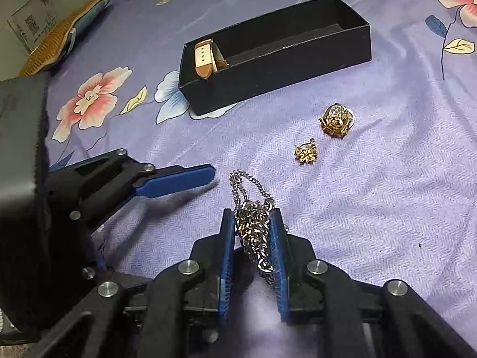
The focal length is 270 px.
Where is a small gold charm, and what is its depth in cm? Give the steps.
Position in the image: (337, 119)
Endpoints: (328, 134), (345, 107)
Apparent size = √((345 - 328)² + (134 - 107)²) = 32 px
Physical size ≈ 2.5 cm
Distance from the camera = focal length × physical size / apparent size = 270 × 2.5 / 32 = 21.1 cm
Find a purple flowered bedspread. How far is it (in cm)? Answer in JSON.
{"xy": [457, 187], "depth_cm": 13.5}
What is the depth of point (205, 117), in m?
0.271
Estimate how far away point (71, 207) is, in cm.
11.8
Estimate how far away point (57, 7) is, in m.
1.361
